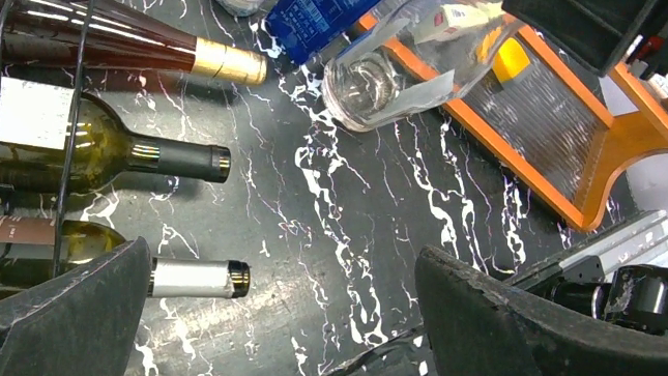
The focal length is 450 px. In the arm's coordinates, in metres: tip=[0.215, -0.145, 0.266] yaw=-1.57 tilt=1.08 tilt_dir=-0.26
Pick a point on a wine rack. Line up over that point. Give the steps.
Wine rack: at (76, 94)
Spot straight below the gripper: (151, 251)
Offset right in the picture ~ -0.065 m
Offset up in the picture ~ 0.095 m
Picture right, in the arm's axes = (cos(yaw), sin(yaw)) = (cos(-1.57), sin(-1.57)) = (0.001, -1.000)
Picture up, in the arm's axes = (-sin(yaw), cos(yaw)) = (1.000, 0.001)
Move = offset right * picture right + offset up * picture up = -0.065 * (0.001, -1.000) + 0.095 * (1.000, 0.001) = (0.095, 0.065) m
Target = tip + move = (0.215, -0.145) + (0.095, 0.065) = (0.310, -0.080) m
Distance to move = sqrt(0.095**2 + 0.065**2) = 0.115 m
Lined up before the move (within 0.02 m)? 0.115 >= 0.02, so no
